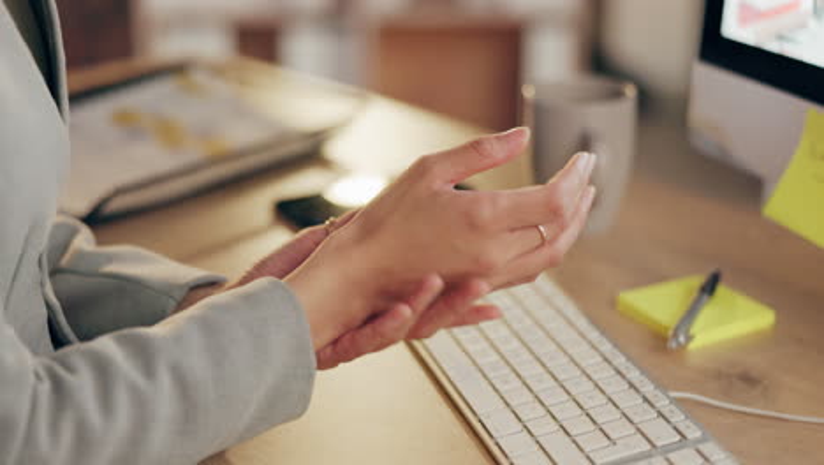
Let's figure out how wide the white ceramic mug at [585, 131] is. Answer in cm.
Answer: around 8.5 cm
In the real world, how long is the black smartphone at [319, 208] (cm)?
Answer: around 14.7 cm
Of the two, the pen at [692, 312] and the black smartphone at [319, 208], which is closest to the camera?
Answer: the pen
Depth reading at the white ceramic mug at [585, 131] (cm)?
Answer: around 100.9 cm
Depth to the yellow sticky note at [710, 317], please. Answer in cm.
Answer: around 88.3 cm
